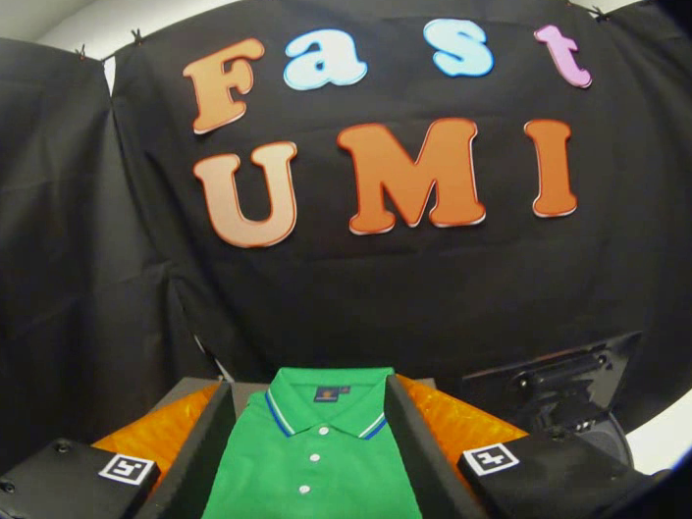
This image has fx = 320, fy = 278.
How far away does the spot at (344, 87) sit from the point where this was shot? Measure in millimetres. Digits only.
733
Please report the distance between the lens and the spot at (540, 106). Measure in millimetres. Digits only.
701
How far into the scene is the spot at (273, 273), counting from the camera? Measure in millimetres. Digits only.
886
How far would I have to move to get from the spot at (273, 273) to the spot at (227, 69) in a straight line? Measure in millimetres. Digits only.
729
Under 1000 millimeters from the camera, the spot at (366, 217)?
yes
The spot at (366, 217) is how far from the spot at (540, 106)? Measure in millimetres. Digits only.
685
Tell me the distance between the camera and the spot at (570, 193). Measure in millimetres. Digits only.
756
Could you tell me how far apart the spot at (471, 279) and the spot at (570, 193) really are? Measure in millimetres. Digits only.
448
